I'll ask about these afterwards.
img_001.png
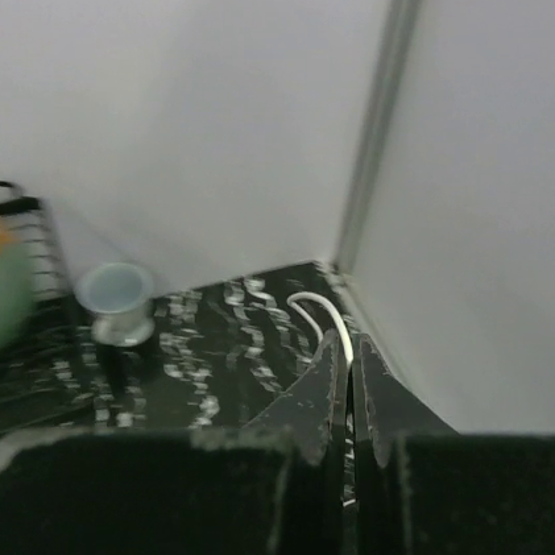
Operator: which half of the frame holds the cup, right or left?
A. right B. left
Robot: B.
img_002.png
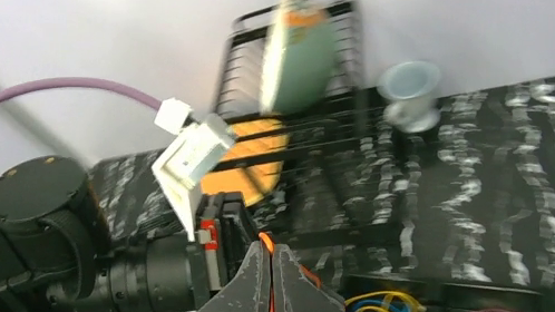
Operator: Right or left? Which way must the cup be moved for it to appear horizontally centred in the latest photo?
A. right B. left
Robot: B.
